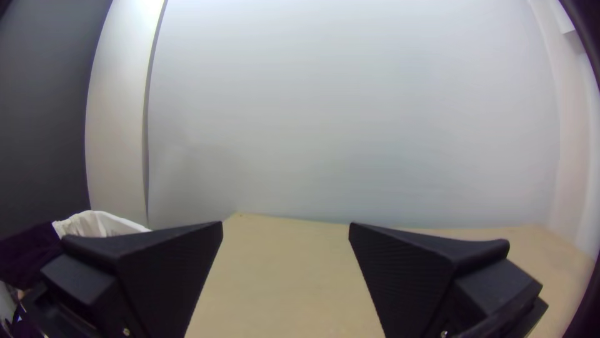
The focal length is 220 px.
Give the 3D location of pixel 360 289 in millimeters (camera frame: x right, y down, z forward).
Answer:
(116, 177, 280)

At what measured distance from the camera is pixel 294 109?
21.51 inches

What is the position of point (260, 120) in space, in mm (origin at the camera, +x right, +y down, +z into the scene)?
(-64, -141, 563)

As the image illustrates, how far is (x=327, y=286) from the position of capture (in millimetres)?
291

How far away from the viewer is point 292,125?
55.4cm

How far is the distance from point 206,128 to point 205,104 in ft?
0.234

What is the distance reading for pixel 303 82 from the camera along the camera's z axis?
0.531 m

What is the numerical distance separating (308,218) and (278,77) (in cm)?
39.0

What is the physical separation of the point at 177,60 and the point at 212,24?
16.7cm

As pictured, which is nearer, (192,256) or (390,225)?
(192,256)

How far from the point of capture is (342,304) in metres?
0.250

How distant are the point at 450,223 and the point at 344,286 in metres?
0.478

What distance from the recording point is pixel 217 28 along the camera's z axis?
1.747 ft

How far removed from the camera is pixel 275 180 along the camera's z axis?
583 mm

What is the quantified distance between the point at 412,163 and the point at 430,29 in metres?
0.433

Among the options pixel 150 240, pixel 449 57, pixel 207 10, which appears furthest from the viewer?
pixel 207 10

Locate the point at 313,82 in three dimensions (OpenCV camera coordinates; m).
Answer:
(0.075, -0.236, 0.527)

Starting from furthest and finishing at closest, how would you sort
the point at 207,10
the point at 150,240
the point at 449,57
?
the point at 207,10
the point at 449,57
the point at 150,240

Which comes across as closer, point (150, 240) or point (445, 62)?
point (150, 240)

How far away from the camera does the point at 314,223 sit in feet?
1.798

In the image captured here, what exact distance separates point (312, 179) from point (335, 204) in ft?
0.304

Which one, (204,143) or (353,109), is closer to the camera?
(353,109)

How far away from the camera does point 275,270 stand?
1.089ft
